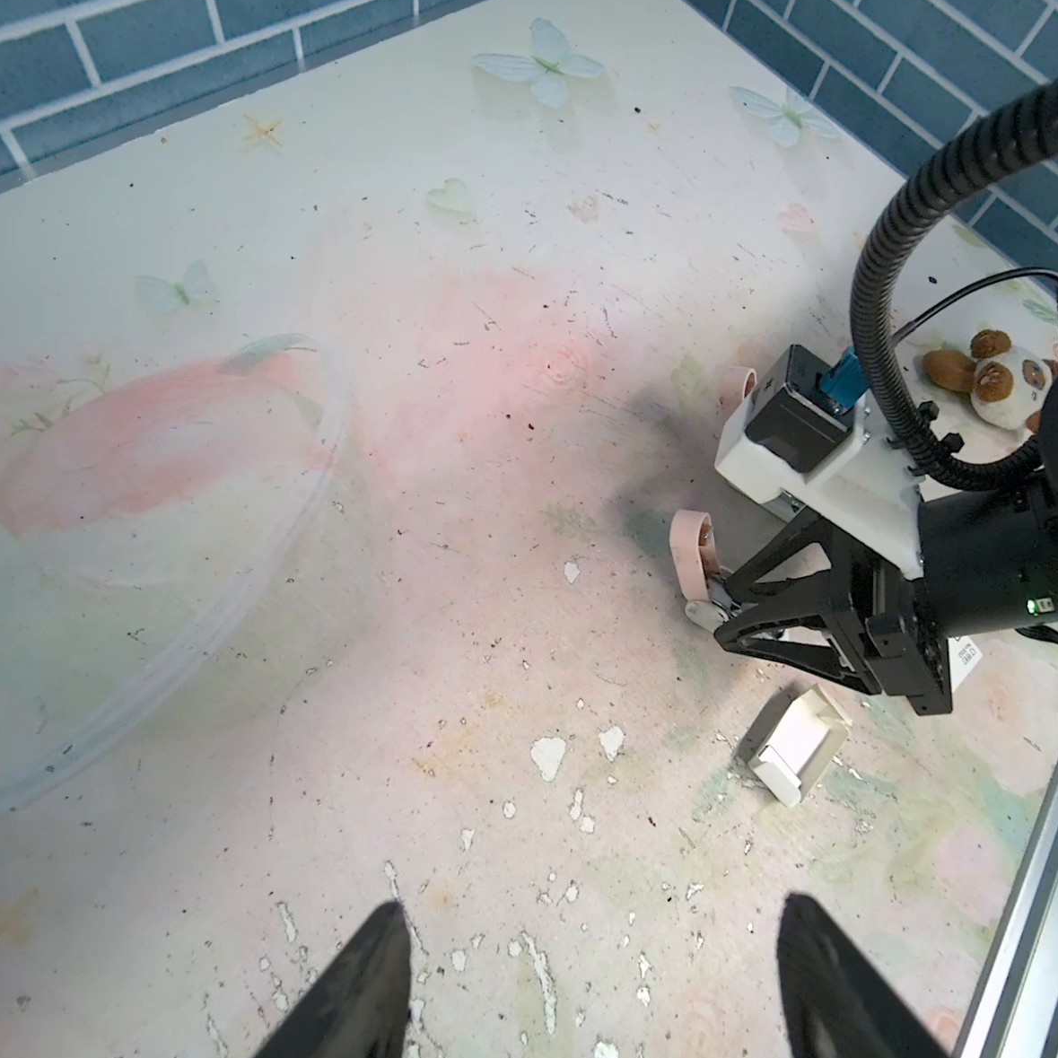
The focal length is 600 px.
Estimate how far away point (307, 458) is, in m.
0.347
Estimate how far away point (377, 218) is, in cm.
42.4
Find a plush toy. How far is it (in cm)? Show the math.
Location: (1001, 378)
Edges: (972, 407), (1010, 340)
Apparent size = sqrt((1010 - 972)**2 + (407 - 340)**2) = 77 px
Real size ~ 6.2 cm
Distance from the camera = focal length * real size / apparent size = 600 * 6.2 / 77 = 48.3 cm
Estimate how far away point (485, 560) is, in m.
0.347
